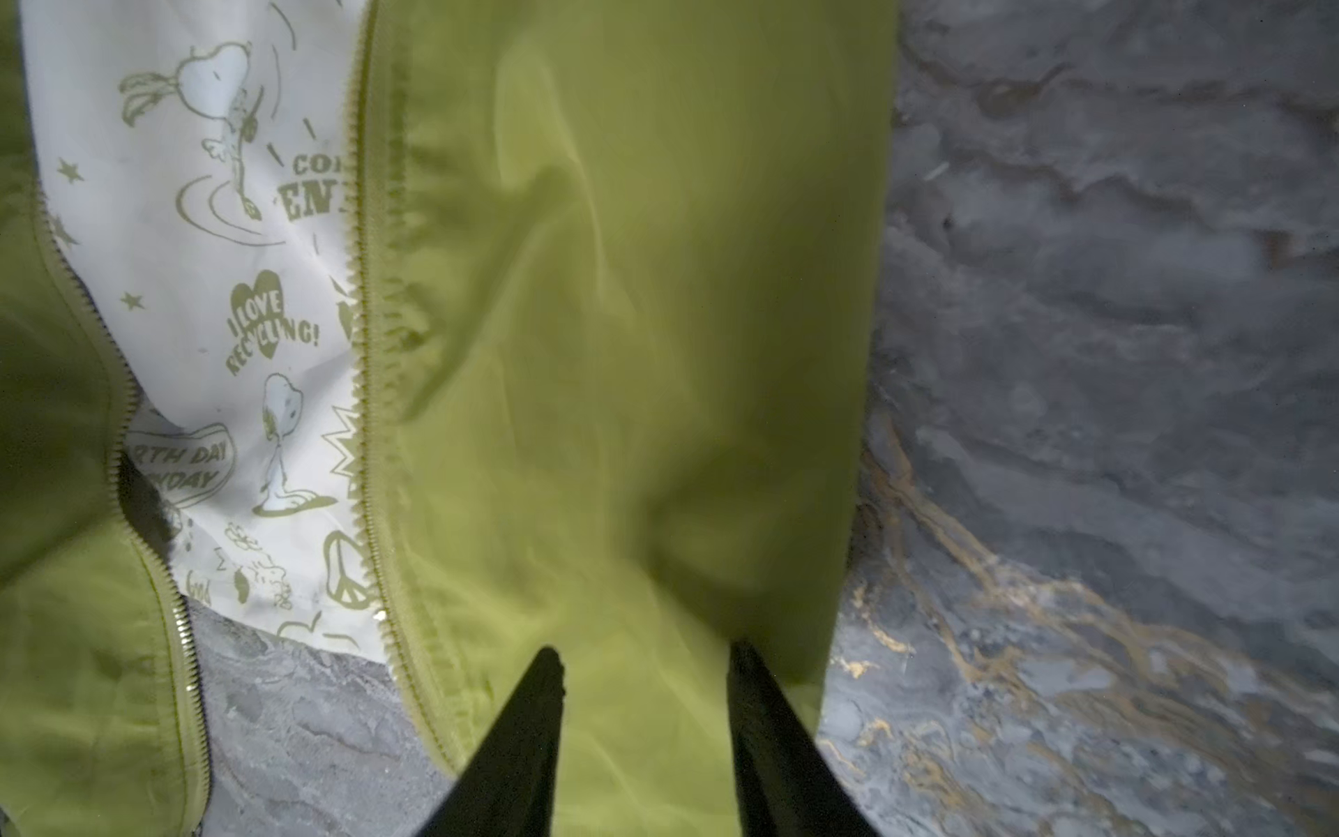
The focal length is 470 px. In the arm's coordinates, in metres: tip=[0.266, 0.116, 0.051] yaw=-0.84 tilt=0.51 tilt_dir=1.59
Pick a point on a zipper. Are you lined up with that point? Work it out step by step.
Zipper: at (192, 734)
Going straight down, the gripper lands at: (672, 623)
Error right in the picture ≈ -0.279 m
Error up in the picture ≈ -0.134 m
Picture right, in the arm's axes = (cos(yaw), sin(yaw)) = (cos(-0.84), sin(-0.84)) = (0.667, -0.745)
Picture up, in the arm's axes = (-sin(yaw), cos(yaw)) = (0.745, 0.667)
Move = error right * picture right + error up * picture up = -0.279 * (0.667, -0.745) + (-0.134) * (0.745, 0.667) = (-0.286, 0.118) m
New position = tip + move = (0.266, 0.116) + (-0.286, 0.118) = (-0.020, 0.234) m
Length of the move = sqrt((-0.286)^2 + 0.118^2) = 0.309 m
Lined up (within 0.02 m)? 0.309 >= 0.02, so no
